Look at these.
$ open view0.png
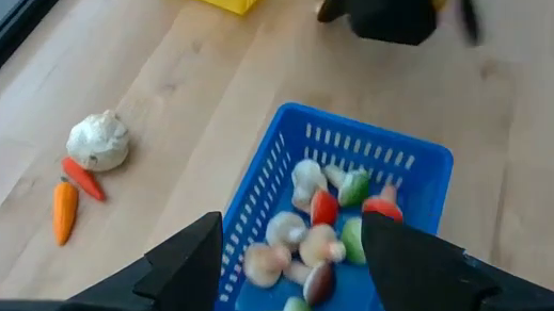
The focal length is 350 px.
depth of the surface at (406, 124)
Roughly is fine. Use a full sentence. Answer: The estimated depth of the surface at (406, 124) from the camera is 11 inches.
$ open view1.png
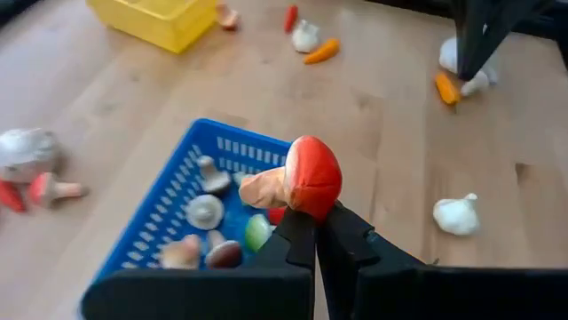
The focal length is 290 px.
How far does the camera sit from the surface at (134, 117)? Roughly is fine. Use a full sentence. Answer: From the look of it, the surface at (134, 117) is 12 inches from the camera.
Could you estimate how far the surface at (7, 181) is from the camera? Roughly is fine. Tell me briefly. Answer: The surface at (7, 181) is at a depth of 9 inches.
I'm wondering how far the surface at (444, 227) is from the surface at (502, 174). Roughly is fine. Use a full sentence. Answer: The direct distance between the surface at (502, 174) and the surface at (444, 227) works out to 4 inches.
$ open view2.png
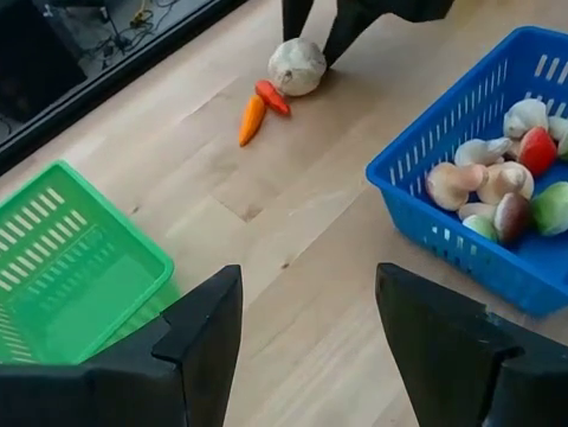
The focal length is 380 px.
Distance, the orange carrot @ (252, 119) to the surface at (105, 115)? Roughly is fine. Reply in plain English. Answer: Straight-line distance, the orange carrot @ (252, 119) to the surface at (105, 115): 7 inches.
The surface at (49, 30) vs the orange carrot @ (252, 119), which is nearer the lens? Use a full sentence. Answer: The nearer to the camera, of the surface at (49, 30) and the orange carrot @ (252, 119), is the orange carrot @ (252, 119).
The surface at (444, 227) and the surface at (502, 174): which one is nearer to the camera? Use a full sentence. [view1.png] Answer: Of the surface at (444, 227) and the surface at (502, 174), nearest the camera position is the surface at (444, 227).
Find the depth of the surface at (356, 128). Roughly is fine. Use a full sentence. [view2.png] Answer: From the lens, the surface at (356, 128) is about 12 inches away.
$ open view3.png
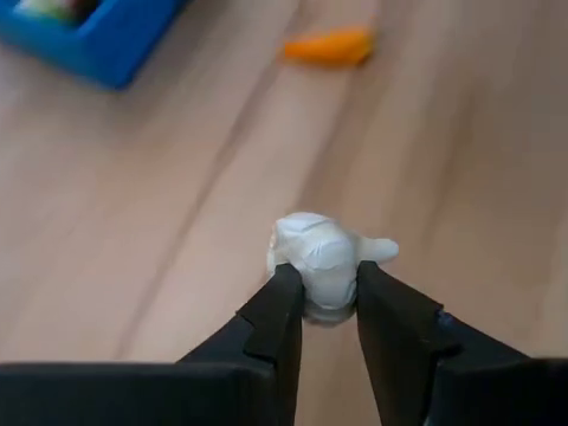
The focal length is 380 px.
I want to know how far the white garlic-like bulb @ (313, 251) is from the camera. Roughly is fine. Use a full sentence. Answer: From the lens, the white garlic-like bulb @ (313, 251) is about 4 inches away.
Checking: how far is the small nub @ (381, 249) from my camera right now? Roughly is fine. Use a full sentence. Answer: The distance between the lens and the small nub @ (381, 249) is 5 inches.
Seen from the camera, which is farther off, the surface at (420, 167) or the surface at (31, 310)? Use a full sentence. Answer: Comparing the surface at (31, 310) and the surface at (420, 167), the more distant object is the surface at (420, 167).
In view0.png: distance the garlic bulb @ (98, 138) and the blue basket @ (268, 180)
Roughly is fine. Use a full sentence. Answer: distance from the garlic bulb @ (98, 138) to the blue basket @ (268, 180) is roughly 5 inches
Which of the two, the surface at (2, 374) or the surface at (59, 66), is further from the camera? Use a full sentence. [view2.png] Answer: Given the surface at (2, 374) and the surface at (59, 66), the farther one from the lens is the surface at (59, 66).
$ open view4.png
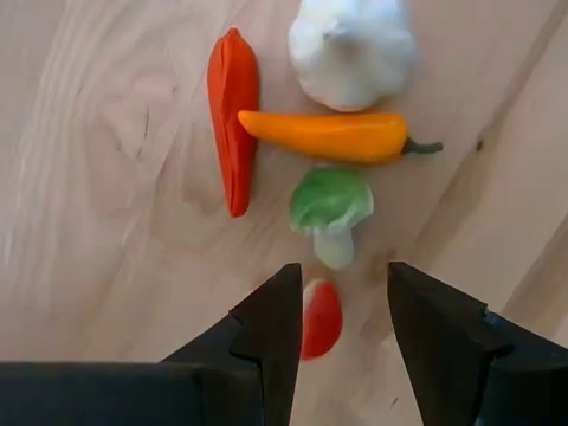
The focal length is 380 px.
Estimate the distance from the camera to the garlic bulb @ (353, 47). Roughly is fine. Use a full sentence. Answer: From the viewpoint of this photo, the garlic bulb @ (353, 47) is 4 inches away.
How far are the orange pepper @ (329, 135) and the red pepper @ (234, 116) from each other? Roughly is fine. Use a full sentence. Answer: The distance separating the orange pepper @ (329, 135) and the red pepper @ (234, 116) is roughly 1 inch.
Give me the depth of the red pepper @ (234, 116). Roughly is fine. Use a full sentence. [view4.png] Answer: In camera coordinates, the red pepper @ (234, 116) has a depth of 5 inches.
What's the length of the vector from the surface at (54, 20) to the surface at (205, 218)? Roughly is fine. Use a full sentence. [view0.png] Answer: The real-world distance between the surface at (54, 20) and the surface at (205, 218) is approximately 16 inches.
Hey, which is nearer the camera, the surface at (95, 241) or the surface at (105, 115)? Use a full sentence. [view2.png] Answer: The nearer to the camera, of the surface at (95, 241) and the surface at (105, 115), is the surface at (95, 241).
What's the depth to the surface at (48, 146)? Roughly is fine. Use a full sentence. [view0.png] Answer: From the look of it, the surface at (48, 146) is 12 inches from the camera.
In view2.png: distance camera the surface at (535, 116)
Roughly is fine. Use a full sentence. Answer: The surface at (535, 116) appears at a camera distance of 9 inches.
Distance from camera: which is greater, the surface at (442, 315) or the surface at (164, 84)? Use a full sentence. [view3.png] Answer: Of the pair the surface at (442, 315) and the surface at (164, 84), the one farther out is the surface at (164, 84).
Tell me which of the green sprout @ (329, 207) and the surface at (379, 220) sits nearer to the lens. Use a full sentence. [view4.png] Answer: Between the green sprout @ (329, 207) and the surface at (379, 220), the one more in the foreground is the green sprout @ (329, 207).
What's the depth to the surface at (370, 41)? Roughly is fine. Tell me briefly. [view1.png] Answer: The depth of the surface at (370, 41) is 15 inches.
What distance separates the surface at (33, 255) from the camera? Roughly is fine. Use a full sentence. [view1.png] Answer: From the lens, the surface at (33, 255) is about 9 inches away.
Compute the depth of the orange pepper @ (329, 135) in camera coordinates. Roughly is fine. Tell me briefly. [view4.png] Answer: The orange pepper @ (329, 135) sits 5 inches from the camera.
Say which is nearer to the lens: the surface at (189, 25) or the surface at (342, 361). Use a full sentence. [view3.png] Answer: Comparing the surface at (189, 25) and the surface at (342, 361), the smaller distance from the camera belongs to the surface at (342, 361).
